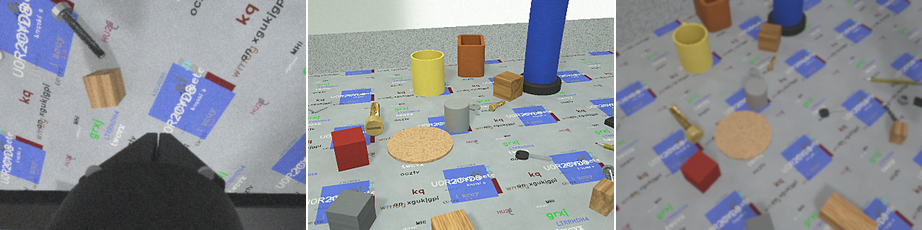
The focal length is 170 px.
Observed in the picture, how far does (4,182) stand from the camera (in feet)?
0.80

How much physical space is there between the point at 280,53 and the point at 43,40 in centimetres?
21.0

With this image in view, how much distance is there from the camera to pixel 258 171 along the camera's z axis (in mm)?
192

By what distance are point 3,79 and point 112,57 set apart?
0.372ft

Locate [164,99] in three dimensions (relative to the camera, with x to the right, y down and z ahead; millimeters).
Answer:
(12, -16, 167)

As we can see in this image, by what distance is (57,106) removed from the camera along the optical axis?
18.4 centimetres

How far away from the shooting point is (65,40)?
0.15m

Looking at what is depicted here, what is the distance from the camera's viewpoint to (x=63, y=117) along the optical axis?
18.9 centimetres

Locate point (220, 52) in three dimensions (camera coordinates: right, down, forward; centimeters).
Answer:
(6.0, -5.6, 14.1)

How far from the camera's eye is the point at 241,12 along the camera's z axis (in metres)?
0.13

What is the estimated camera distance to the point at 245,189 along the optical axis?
0.675 ft

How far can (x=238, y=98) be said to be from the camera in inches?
6.19

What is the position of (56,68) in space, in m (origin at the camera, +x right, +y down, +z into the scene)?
(-0.090, -0.045, 0.166)

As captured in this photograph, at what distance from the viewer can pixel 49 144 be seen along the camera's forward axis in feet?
0.68

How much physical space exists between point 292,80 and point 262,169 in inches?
4.19
